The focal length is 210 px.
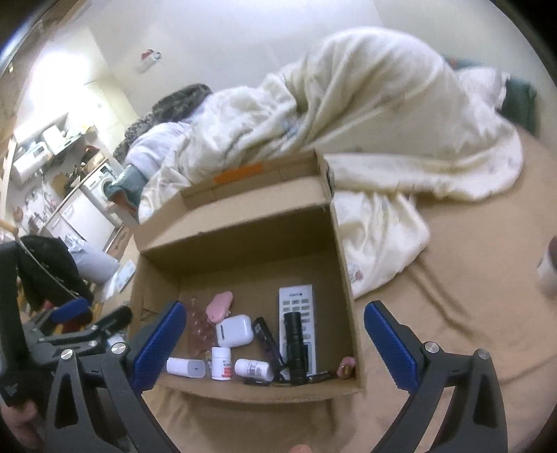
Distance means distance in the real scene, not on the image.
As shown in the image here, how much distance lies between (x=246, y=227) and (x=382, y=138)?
0.998 ft

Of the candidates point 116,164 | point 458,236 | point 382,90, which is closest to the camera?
point 458,236

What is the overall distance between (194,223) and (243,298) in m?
0.132

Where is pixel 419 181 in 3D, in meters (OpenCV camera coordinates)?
(0.239, -0.101, 0.293)

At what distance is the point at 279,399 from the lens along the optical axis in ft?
0.498

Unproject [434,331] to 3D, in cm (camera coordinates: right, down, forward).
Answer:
(19.2, 11.0, 19.2)

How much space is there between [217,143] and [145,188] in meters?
0.262

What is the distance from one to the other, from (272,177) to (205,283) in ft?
0.735

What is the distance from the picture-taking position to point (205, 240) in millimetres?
261

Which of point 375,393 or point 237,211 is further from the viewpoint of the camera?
point 237,211

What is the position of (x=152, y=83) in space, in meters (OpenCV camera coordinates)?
(-0.981, -1.244, 1.128)

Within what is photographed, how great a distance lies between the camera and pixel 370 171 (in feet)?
1.095

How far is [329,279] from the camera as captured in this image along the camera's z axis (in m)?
0.281

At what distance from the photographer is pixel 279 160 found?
0.376m

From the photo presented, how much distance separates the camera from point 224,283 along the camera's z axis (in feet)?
1.083

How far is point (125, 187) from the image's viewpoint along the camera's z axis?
18.87 inches

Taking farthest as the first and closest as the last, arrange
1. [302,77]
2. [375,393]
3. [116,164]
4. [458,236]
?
[116,164] → [302,77] → [458,236] → [375,393]

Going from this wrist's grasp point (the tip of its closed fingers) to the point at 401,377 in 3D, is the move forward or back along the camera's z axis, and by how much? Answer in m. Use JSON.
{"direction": "back", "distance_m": 0.069}

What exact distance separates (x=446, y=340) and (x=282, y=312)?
216 mm

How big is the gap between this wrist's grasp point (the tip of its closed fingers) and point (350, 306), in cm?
7.6

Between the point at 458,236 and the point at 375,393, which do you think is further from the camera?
the point at 458,236

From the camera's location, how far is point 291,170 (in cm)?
37.8

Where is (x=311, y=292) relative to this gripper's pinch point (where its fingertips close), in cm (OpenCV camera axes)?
(4.3, 2.7, 13.3)

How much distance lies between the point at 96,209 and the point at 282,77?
2788mm

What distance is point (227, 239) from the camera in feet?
0.863

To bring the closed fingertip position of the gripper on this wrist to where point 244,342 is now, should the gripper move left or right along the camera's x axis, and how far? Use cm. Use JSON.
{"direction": "left", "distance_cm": 4.4}
